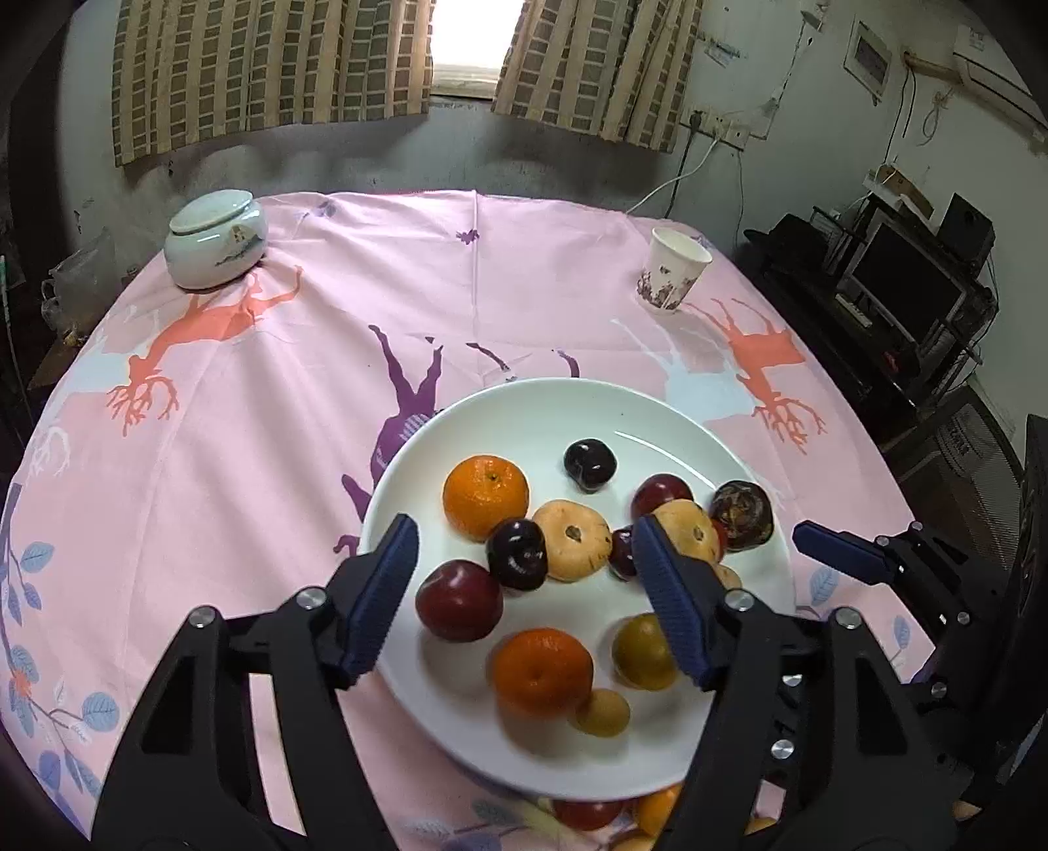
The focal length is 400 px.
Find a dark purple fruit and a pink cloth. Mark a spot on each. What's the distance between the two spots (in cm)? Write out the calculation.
Dark purple fruit: pixel (518, 562), depth ≈ 17.4 cm
Pink cloth: pixel (216, 441), depth ≈ 22.3 cm
Difference in the image plane ≈ 21.9 cm
Depth difference = 22.3 - 17.4 = 4.9 cm
Straight-line distance = √(difference in the image plane² + depth difference²) = √(21.9² + 4.9²) = 22.4 cm
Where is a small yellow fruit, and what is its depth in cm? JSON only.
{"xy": [602, 716], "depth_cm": 14.5}
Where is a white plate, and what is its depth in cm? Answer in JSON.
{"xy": [525, 423], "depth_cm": 26.3}
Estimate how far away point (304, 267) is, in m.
0.368
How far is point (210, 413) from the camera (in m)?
0.236
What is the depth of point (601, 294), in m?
0.426
